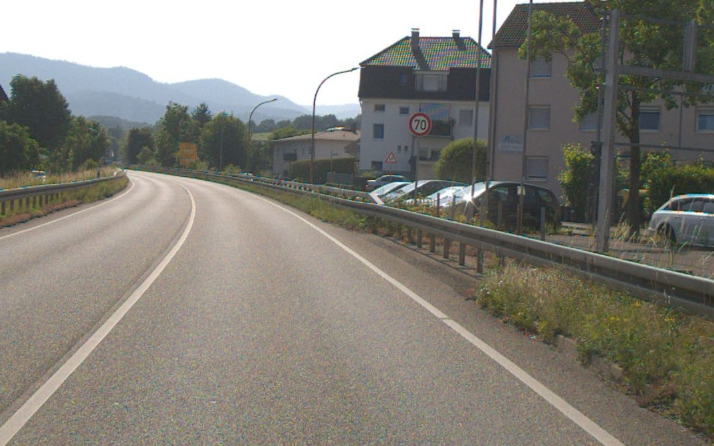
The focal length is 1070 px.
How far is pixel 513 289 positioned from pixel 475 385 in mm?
3833

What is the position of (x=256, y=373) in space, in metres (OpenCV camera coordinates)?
(-0.76, 1.08, 8.13)

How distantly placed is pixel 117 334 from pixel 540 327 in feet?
13.1

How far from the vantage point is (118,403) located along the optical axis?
7009mm

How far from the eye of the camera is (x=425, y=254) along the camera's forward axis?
800 inches

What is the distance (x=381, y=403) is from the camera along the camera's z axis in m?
7.15

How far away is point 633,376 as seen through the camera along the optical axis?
7888mm

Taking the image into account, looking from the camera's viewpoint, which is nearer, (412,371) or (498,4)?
(412,371)

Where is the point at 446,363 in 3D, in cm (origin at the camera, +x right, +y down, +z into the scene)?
(72, 108, 879)

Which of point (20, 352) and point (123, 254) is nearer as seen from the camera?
point (20, 352)

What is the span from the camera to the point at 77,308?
38.0 ft

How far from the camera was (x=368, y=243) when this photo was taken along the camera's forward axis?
22.7m

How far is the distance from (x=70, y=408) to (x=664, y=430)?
12.0 feet

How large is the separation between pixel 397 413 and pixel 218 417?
3.73ft

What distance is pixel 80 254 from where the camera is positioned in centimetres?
1860

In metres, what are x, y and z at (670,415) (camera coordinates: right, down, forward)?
(1.98, 1.16, 6.99)

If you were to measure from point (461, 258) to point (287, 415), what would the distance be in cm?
1236

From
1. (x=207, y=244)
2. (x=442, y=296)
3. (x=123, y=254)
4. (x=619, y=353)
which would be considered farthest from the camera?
(x=207, y=244)

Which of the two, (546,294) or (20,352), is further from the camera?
(546,294)

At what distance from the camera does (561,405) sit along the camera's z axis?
23.6 feet

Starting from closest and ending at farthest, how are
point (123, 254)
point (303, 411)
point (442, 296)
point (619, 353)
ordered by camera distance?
1. point (303, 411)
2. point (619, 353)
3. point (442, 296)
4. point (123, 254)

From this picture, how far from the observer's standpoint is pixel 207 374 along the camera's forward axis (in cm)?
806

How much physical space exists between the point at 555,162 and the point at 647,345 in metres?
50.6
